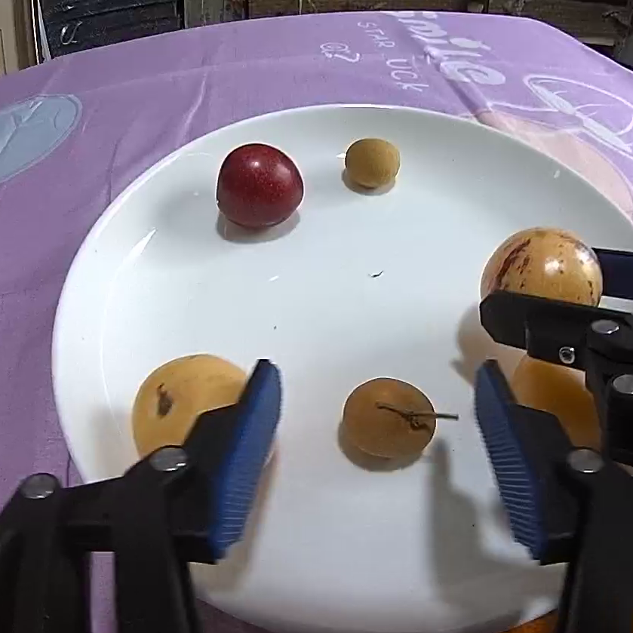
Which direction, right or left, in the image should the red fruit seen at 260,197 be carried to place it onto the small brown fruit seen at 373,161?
Right.

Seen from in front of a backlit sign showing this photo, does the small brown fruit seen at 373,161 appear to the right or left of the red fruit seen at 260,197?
Right.

